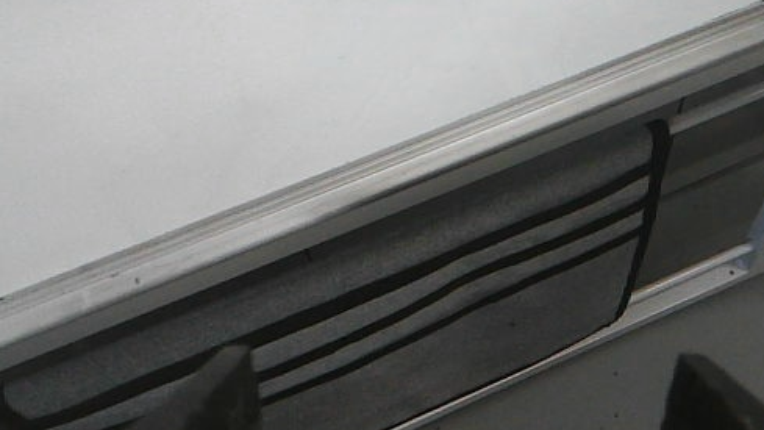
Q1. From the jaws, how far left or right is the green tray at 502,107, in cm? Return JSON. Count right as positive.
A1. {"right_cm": null}

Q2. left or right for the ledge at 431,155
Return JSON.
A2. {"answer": "left"}

